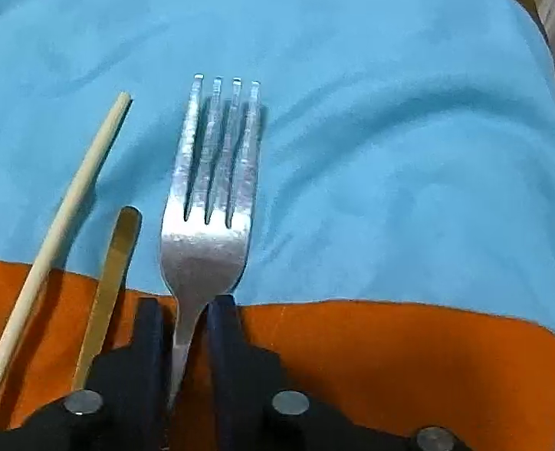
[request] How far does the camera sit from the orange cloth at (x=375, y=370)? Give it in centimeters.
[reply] 12.0 centimeters
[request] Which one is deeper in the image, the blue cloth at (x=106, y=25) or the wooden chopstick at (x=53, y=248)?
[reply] the blue cloth
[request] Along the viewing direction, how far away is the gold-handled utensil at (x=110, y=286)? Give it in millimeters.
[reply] 123 millimeters
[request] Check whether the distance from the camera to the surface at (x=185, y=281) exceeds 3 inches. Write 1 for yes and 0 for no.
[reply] 1
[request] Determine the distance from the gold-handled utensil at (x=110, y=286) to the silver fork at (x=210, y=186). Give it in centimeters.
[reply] 4.0 centimeters
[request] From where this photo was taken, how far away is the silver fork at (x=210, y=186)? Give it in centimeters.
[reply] 13.6 centimeters
